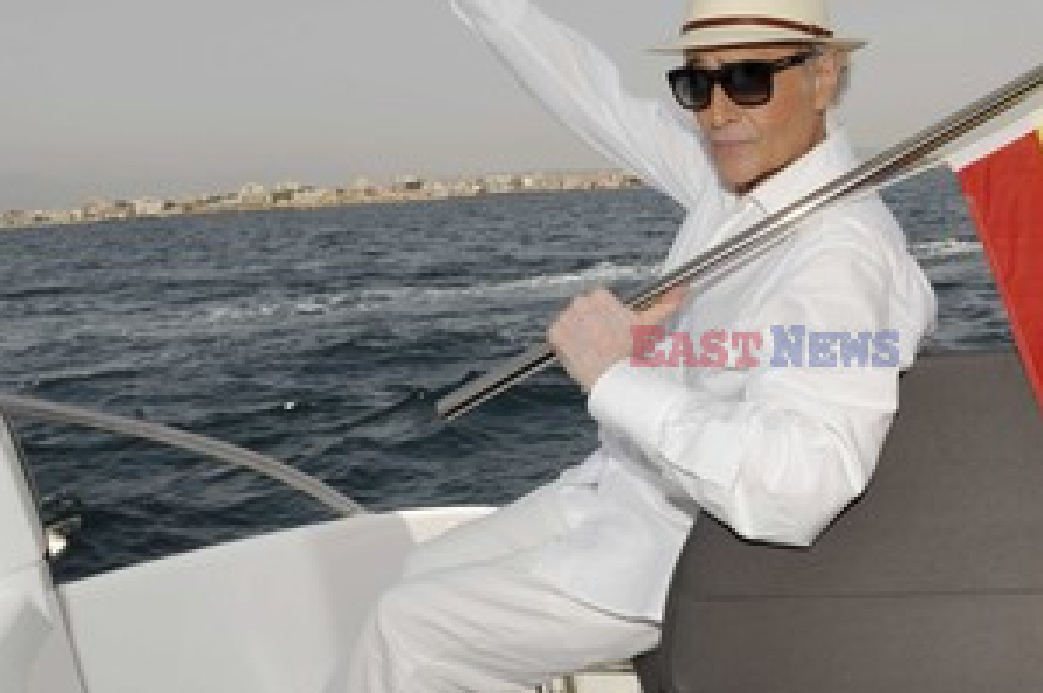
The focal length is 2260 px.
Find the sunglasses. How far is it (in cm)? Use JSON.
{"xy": [733, 82], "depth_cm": 322.6}
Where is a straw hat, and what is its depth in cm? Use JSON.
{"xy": [757, 1], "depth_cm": 323.7}
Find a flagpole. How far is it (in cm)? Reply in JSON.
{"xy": [883, 162], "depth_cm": 271.3}
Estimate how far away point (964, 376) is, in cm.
265.5
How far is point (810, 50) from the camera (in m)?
3.257
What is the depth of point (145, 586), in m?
3.641
